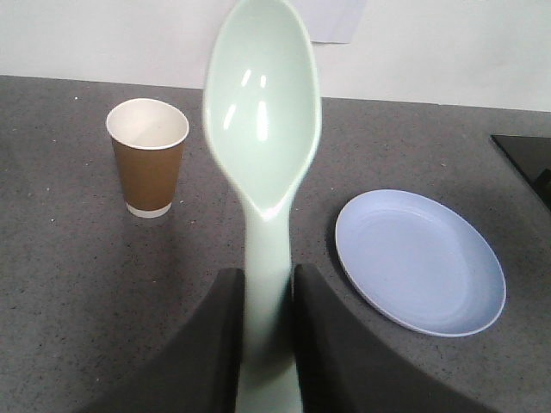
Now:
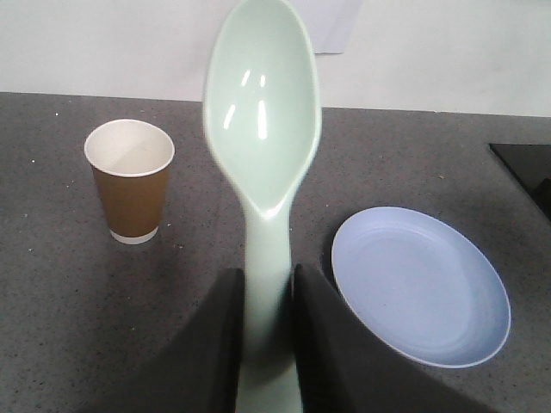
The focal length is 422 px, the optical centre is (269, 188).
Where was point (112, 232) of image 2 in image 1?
[128, 206]
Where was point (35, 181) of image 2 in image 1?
[56, 158]
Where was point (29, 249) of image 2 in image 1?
[51, 220]
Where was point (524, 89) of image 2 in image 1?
[527, 84]
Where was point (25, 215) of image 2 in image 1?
[47, 189]
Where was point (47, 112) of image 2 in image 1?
[67, 96]
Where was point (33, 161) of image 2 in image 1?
[54, 140]
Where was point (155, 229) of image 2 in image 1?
[169, 204]
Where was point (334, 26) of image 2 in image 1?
[341, 17]
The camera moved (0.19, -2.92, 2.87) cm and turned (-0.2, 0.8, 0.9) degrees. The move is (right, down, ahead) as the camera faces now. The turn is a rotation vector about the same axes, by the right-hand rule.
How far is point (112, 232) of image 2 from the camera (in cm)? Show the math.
Match in image 1: (128, 206)
Lens distortion: small
With the camera's turn undone = (128, 206) rotated by (0.2, -0.8, -0.9) degrees = (122, 207)
Disparity in y = 207 - 232 = -25 px
Pixels from centre = 207 - 188 = 19 px
Depth = (focal length * move down - pixels from centre * move ahead) / disparity = (422 * (-2.92) - 19 * 2.87) / (-25) = (-1232.24 - 54.53) / (-25) = -1286.77 / (-25) = 51.5 cm
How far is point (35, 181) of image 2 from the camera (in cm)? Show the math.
Match in image 1: (56, 158)
Lens distortion: small
With the camera's turn undone = (56, 158) rotated by (0.2, -0.8, -0.9) degrees = (48, 160)
Disparity in y = 160 - 181 = -21 px
Pixels from centre = 160 - 188 = -28 px
Depth = (focal length * move down - pixels from centre * move ahead) / disparity = (422 * (-2.92) - (-28) * 2.87) / (-21) = (-1232.24 - (-80.36)) / (-21) = -1151.88 / (-21) = 54.9 cm
